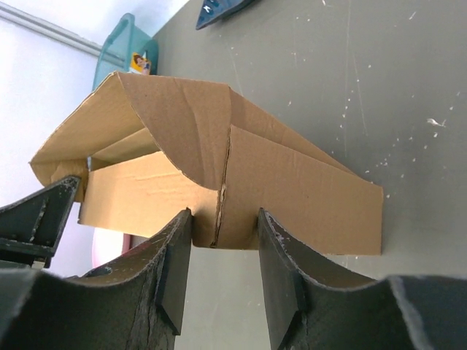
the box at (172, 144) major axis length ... 0.288 m
